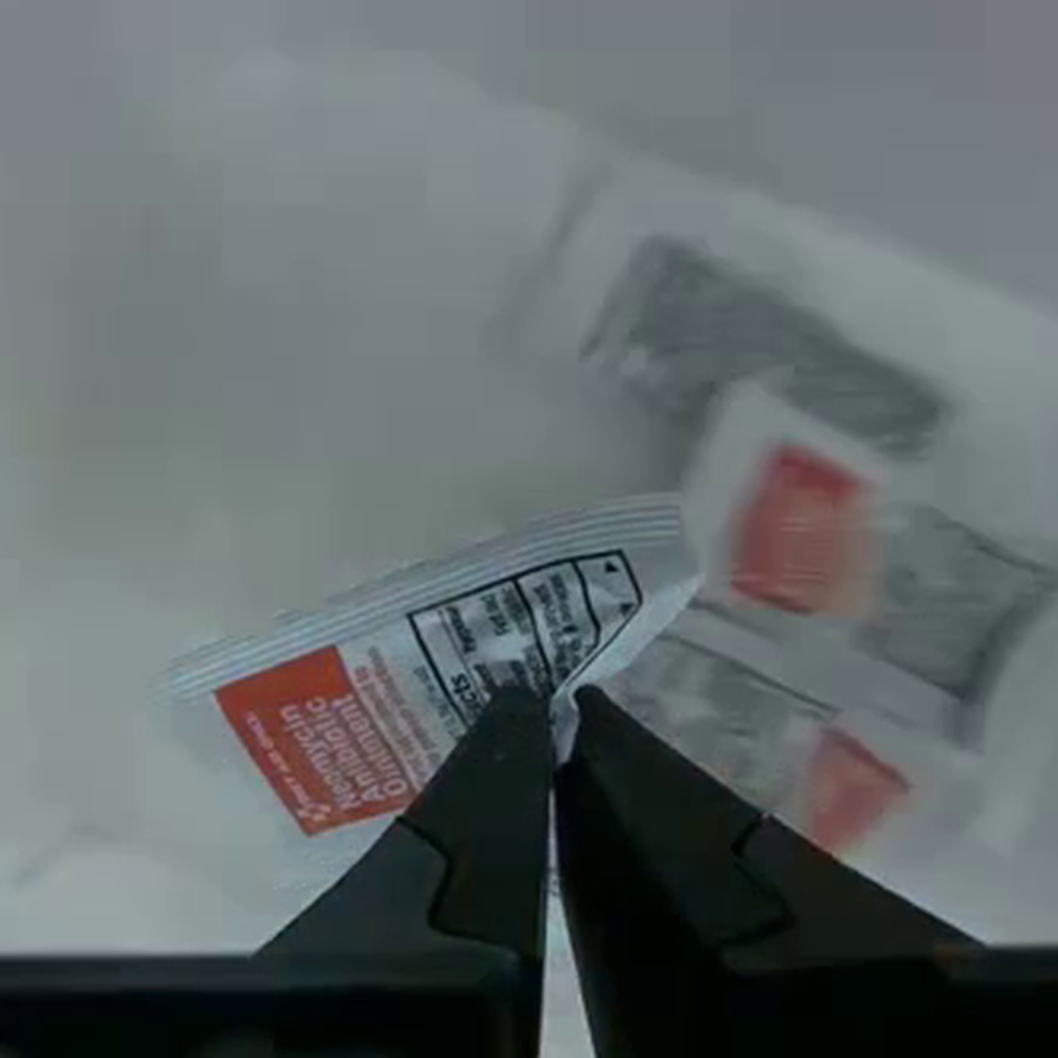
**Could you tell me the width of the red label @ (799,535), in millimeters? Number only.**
17

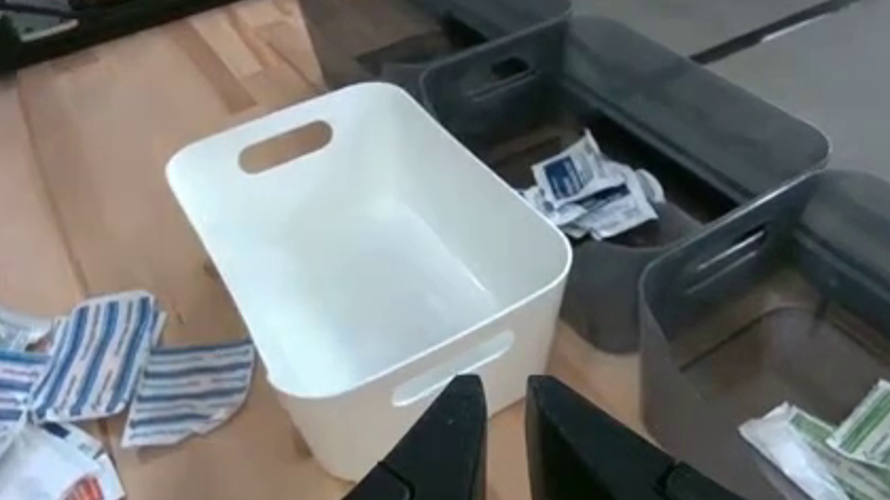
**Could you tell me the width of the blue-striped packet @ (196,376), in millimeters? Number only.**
59

